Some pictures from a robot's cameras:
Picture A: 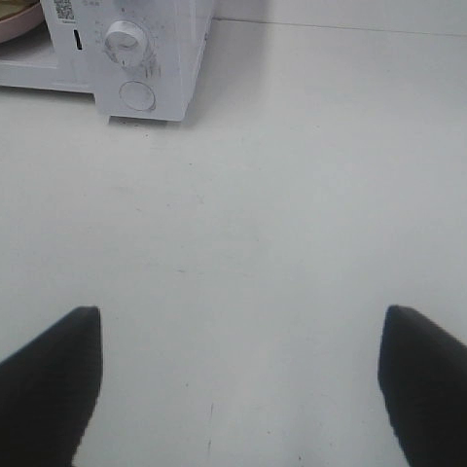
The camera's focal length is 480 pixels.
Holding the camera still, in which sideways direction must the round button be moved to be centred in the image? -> right
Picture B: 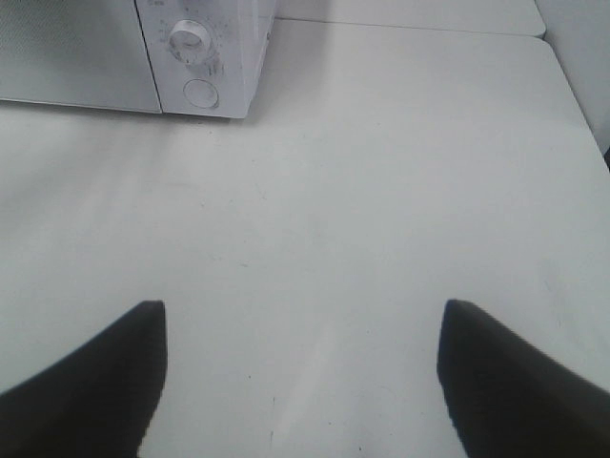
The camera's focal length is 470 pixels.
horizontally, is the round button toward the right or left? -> left
